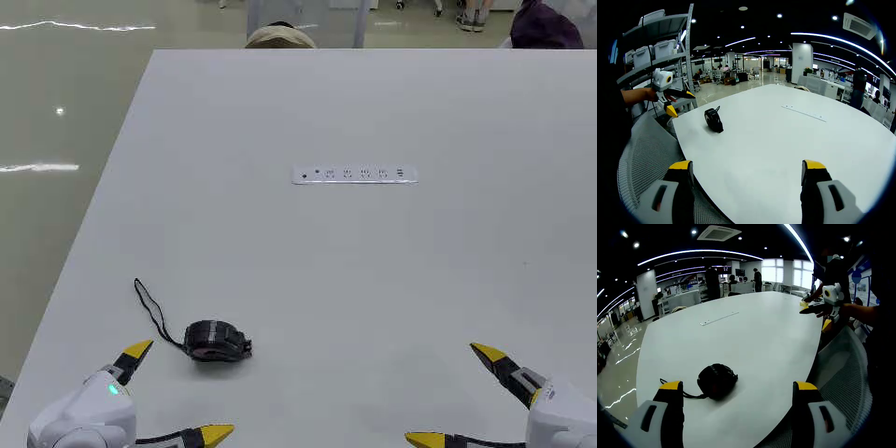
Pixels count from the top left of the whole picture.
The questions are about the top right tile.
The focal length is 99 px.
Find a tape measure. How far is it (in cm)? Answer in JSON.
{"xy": [714, 120], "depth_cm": 38.3}
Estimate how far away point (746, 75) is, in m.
5.230
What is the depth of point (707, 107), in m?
0.635
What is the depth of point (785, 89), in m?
0.997
